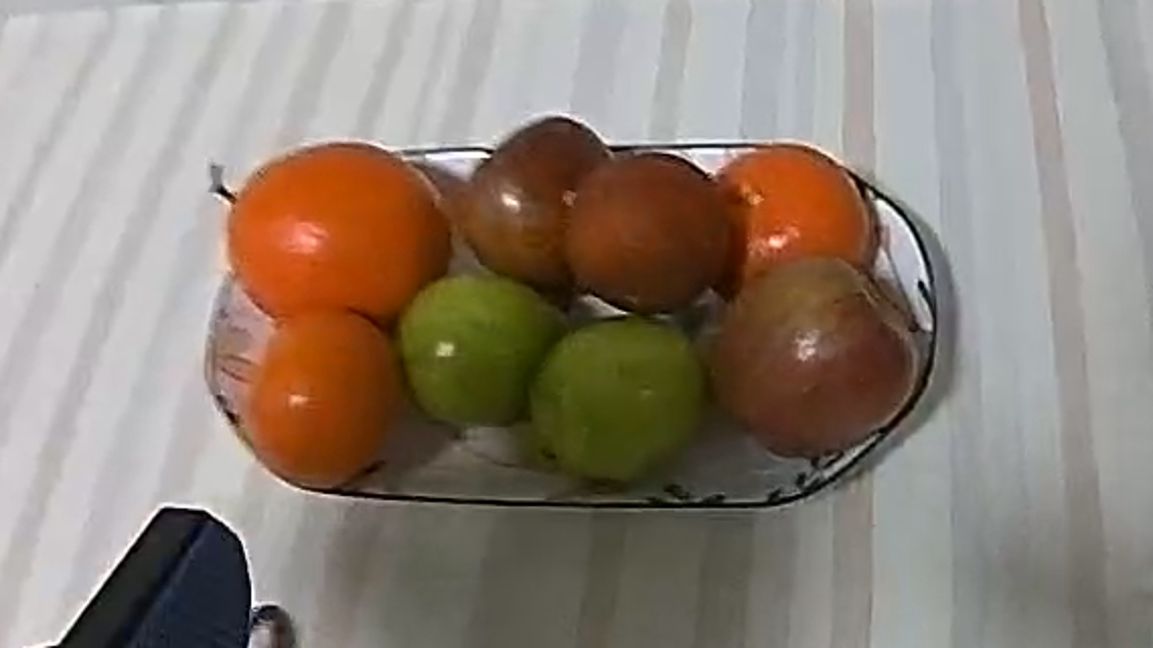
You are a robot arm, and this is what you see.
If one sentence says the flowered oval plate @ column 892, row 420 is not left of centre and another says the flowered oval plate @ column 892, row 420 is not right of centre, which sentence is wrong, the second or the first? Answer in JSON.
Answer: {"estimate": "the second"}
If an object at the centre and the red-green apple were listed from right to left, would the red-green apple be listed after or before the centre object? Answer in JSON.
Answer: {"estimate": "before"}
